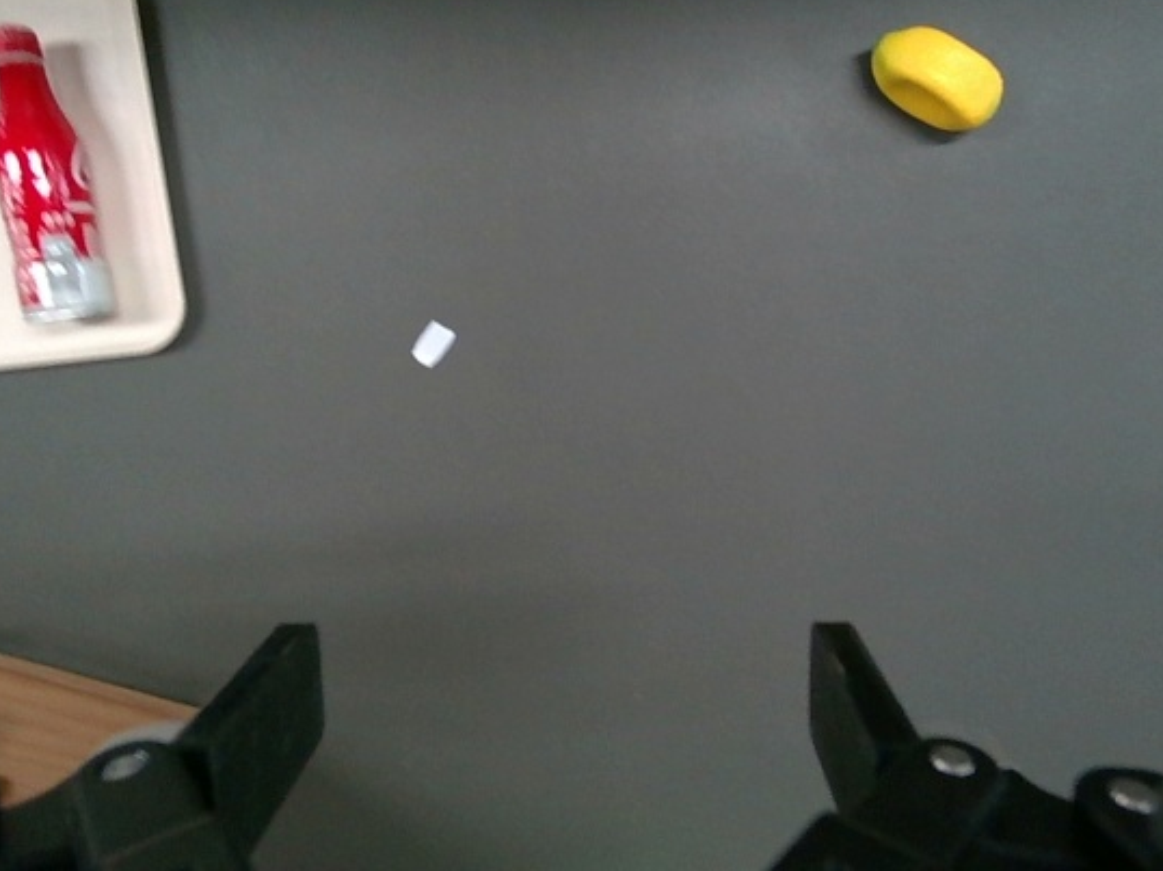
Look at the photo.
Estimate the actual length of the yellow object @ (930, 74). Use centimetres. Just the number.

8.7

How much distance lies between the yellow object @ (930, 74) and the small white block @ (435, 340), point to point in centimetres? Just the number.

36.7

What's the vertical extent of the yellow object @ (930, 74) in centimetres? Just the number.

4.6

